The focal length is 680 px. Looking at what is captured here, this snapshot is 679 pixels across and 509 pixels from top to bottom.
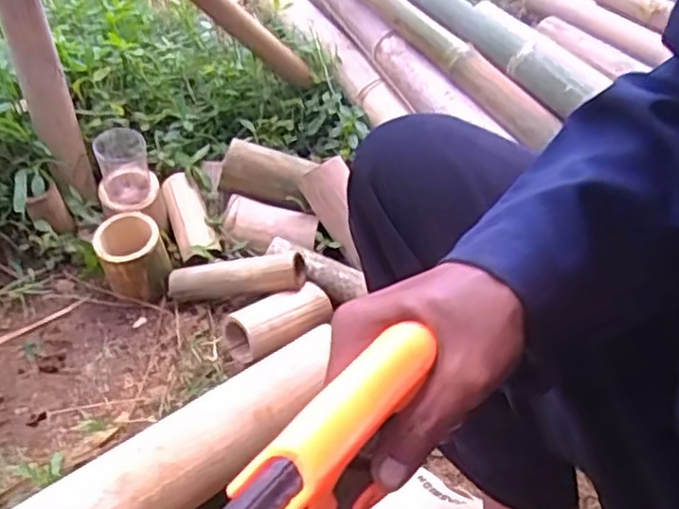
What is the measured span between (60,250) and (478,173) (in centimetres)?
62.9

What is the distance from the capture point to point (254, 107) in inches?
42.20

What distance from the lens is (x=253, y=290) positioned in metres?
0.85

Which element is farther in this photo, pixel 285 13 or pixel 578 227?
pixel 285 13

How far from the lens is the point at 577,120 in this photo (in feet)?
1.30

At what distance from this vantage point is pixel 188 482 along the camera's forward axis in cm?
62.6

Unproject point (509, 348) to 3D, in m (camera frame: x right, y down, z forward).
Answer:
(0.075, 0.042, 0.302)

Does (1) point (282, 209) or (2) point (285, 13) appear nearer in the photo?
(1) point (282, 209)

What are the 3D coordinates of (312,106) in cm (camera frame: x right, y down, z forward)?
(-4.2, -22.8, 105.3)

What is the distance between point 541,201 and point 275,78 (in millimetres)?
804

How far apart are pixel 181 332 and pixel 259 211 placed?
7.80 inches

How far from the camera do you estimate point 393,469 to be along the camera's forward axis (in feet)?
1.00

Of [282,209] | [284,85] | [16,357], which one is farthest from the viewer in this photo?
[284,85]

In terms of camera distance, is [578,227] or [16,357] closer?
[578,227]

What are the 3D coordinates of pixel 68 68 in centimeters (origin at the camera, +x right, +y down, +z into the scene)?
(-39.9, -27.4, 100.9)

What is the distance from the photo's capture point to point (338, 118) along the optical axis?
105.3cm

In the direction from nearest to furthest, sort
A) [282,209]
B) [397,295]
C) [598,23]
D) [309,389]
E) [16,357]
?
[397,295] < [309,389] < [16,357] < [282,209] < [598,23]

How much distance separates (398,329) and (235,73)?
0.85m

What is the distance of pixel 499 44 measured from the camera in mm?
967

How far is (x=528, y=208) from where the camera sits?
341 mm

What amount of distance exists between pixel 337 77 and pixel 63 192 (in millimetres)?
443

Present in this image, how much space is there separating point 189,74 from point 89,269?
40.7cm

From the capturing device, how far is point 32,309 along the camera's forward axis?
879 mm
